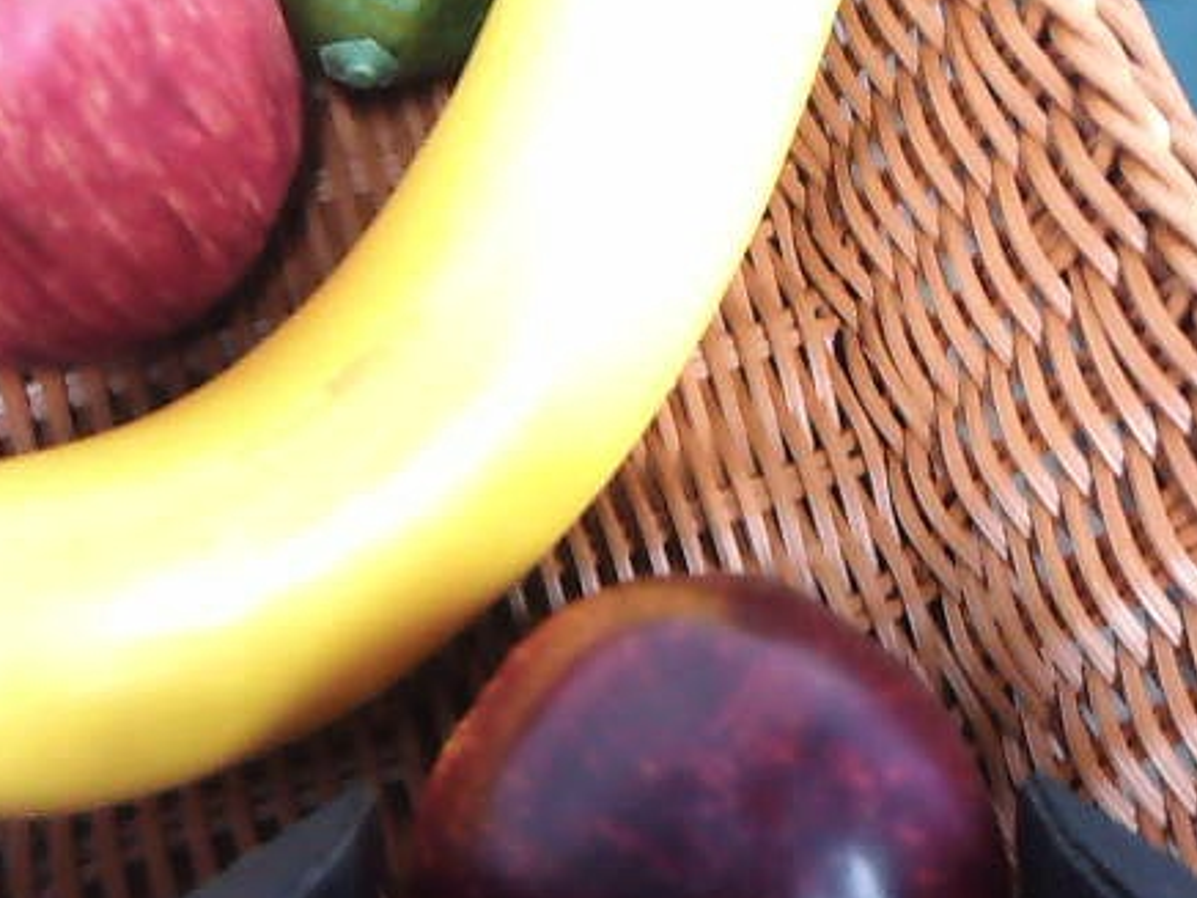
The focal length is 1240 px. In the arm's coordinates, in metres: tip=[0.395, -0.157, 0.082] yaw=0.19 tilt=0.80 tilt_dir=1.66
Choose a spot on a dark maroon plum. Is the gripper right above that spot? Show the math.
Dark maroon plum: at (712, 874)
Where the gripper would land: (714, 817)
Error right in the image ≈ -0.002 m
Error up in the image ≈ -0.008 m
Image right, in the arm's axes = (cos(yaw), sin(yaw)) = (cos(0.19), sin(0.19)) = (0.982, 0.189)
Image up, in the arm's axes = (-sin(yaw), cos(yaw)) = (-0.189, 0.982)
Move = error right × image right + error up × image up = -0.002 × (0.982, 0.189) + (-0.008) × (-0.189, 0.982) = (0.000, -0.008) m
New position = tip + move = (0.395, -0.157) + (0.000, -0.008) = (0.395, -0.165) m
Distance to move = √(0.000² + (-0.008)²) = 0.008 m
Lined up (within 0.02 m)? 0.008 < 0.02, so yes
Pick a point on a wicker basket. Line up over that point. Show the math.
Wicker basket: at (1124, 405)
Where the gripper would land: (714, 817)
Error right in the image ≈ 0.051 m
Error up in the image ≈ 0.052 m
Image right, in the arm's axes = (cos(yaw), sin(yaw)) = (cos(0.19), sin(0.19)) = (0.982, 0.189)
Image up, in the arm's axes = (-sin(yaw), cos(yaw)) = (-0.189, 0.982)
Move = error right × image right + error up × image up = 0.051 × (0.982, 0.189) + 0.052 × (-0.189, 0.982) = (0.040, 0.061) m
New position = tip + move = (0.395, -0.157) + (0.040, 0.061) = (0.435, -0.096) m
Distance to move = √(0.040² + 0.061²) = 0.073 m
Lined up to begin with (within 0.02 m)? 0.073 ≥ 0.02, so no
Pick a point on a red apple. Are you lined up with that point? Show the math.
Red apple: at (39, 108)
Where the gripper would land: (714, 817)
Error right in the image ≈ -0.070 m
Error up in the image ≈ 0.066 m
Image right, in the arm's axes = (cos(yaw), sin(yaw)) = (cos(0.19), sin(0.19)) = (0.982, 0.189)
Image up, in the arm's axes = (-sin(yaw), cos(yaw)) = (-0.189, 0.982)
Move = error right × image right + error up × image up = -0.070 × (0.982, 0.189) + 0.066 × (-0.189, 0.982) = (-0.081, 0.052) m
New position = tip + move = (0.395, -0.157) + (-0.081, 0.052) = (0.314, -0.105) m
Distance to move = √((-0.081)² + 0.052²) = 0.096 m
Lined up (within 0.02 m)? 0.096 ≥ 0.02, so no
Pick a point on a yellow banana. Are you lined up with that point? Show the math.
Yellow banana: at (352, 377)
Where the gripper would land: (714, 817)
Error right in the image ≈ -0.040 m
Error up in the image ≈ 0.046 m
Image right, in the arm's axes = (cos(yaw), sin(yaw)) = (cos(0.19), sin(0.19)) = (0.982, 0.189)
Image up, in the arm's axes = (-sin(yaw), cos(yaw)) = (-0.189, 0.982)
Move = error right × image right + error up × image up = -0.040 × (0.982, 0.189) + 0.046 × (-0.189, 0.982) = (-0.048, 0.038) m
New position = tip + move = (0.395, -0.157) + (-0.048, 0.038) = (0.347, -0.119) m
Distance to move = √((-0.048)² + 0.038²) = 0.061 m
Lined up (within 0.02 m)? 0.061 ≥ 0.02, so no
